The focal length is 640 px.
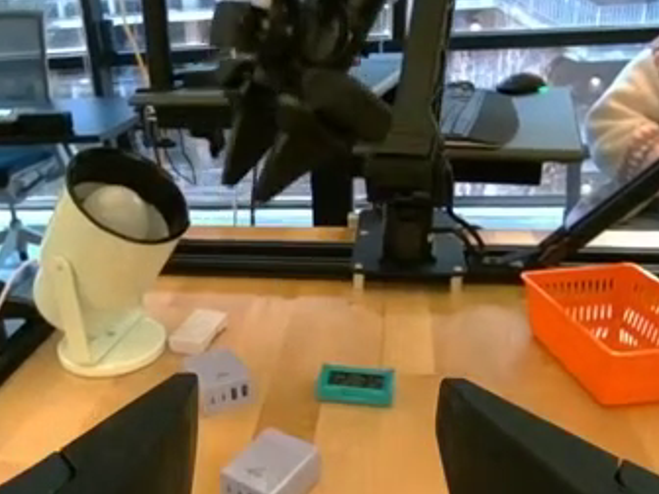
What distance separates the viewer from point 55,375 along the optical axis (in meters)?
0.552

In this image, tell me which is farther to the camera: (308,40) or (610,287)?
(610,287)

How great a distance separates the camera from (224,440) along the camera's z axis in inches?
18.61

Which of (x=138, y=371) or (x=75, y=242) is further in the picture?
(x=138, y=371)

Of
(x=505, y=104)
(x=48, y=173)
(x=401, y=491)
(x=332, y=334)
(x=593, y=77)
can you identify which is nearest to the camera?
(x=401, y=491)

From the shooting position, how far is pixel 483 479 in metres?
0.089

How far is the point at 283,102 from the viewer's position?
18.28 inches

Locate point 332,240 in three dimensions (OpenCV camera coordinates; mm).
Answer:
(1, -8, 817)

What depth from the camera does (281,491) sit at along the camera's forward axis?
1.283 ft

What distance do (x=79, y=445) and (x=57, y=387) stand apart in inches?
20.43

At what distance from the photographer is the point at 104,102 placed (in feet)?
7.740

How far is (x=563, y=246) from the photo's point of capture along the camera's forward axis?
0.703 m

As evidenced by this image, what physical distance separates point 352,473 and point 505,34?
319.8cm

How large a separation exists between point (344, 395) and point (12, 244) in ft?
9.353

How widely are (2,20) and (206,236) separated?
254.3 centimetres

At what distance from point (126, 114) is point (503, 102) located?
4.532 feet

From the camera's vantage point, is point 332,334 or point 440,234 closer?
point 332,334

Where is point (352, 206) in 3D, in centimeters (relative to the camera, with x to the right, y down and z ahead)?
(3.6, -7.0, 115.6)

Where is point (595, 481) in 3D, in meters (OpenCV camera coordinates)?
(0.029, 0.026, 0.071)

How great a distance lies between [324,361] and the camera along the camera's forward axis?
0.577 meters

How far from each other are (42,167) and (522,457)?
290.8 centimetres

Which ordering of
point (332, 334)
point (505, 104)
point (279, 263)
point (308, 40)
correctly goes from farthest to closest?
point (505, 104), point (279, 263), point (332, 334), point (308, 40)

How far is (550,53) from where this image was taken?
10.950ft
